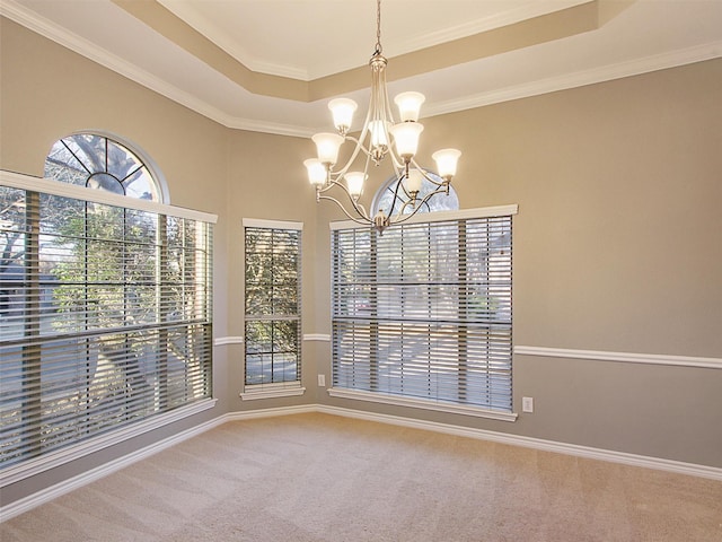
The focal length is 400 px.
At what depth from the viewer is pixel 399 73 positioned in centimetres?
315

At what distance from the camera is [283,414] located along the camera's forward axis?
4020mm

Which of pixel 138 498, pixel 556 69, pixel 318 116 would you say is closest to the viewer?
pixel 138 498

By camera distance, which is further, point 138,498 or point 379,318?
point 379,318

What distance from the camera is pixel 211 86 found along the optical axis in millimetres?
3279

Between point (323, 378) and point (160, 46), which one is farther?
point (323, 378)

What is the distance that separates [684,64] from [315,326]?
12.0 ft

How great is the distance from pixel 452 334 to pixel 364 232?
1292 mm

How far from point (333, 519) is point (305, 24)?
10.7 feet

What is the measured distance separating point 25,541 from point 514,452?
316 cm

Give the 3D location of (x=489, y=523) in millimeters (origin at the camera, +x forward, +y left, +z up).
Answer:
(2246, -717, -1412)

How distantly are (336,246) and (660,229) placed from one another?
270 cm

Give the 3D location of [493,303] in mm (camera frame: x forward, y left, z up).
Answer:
(3418, -1130, -274)

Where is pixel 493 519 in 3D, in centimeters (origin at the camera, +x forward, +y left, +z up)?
(228, -75, -141)

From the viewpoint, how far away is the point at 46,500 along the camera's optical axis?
2453mm

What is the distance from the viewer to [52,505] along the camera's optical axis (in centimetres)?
242

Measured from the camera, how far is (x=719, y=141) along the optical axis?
2.73m

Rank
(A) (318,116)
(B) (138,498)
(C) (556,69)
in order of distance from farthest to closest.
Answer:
(A) (318,116)
(C) (556,69)
(B) (138,498)

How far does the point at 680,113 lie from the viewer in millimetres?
2832

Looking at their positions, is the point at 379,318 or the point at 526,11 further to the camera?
the point at 379,318

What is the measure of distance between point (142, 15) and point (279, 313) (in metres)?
2.61

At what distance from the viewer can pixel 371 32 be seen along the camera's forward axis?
300 cm

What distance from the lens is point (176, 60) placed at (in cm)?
290
